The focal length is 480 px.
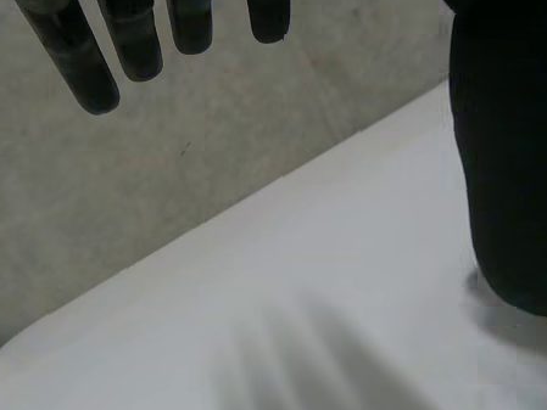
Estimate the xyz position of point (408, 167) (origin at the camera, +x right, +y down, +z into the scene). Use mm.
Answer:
(136, -38, 479)

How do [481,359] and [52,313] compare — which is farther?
[52,313]

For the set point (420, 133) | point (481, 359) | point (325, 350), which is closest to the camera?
point (481, 359)

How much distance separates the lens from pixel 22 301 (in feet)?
2.163

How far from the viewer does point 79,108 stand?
0.623 metres

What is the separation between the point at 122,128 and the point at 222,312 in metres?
0.346

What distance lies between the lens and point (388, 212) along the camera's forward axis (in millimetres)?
411

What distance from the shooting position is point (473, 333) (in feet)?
0.759

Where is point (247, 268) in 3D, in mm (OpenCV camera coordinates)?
(-24, 60, 453)

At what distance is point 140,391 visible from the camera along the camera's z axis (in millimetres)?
348

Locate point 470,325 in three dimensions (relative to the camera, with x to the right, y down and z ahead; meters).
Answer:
(0.100, 0.061, 0.237)

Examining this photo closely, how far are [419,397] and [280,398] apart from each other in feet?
0.272

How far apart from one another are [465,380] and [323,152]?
0.524 m

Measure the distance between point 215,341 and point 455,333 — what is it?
7.31 inches

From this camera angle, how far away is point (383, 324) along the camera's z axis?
276 mm

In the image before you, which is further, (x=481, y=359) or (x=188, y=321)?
(x=188, y=321)

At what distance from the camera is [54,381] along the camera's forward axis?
0.446 m

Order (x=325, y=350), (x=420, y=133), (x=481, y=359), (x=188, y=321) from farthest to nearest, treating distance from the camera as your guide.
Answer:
(x=420, y=133) → (x=188, y=321) → (x=325, y=350) → (x=481, y=359)

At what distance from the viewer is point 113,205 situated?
25.93 inches

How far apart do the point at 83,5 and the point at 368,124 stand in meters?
0.415

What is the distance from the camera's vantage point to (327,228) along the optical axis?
0.446 metres

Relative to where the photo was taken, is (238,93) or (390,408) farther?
(238,93)

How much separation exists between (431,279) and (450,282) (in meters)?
0.015
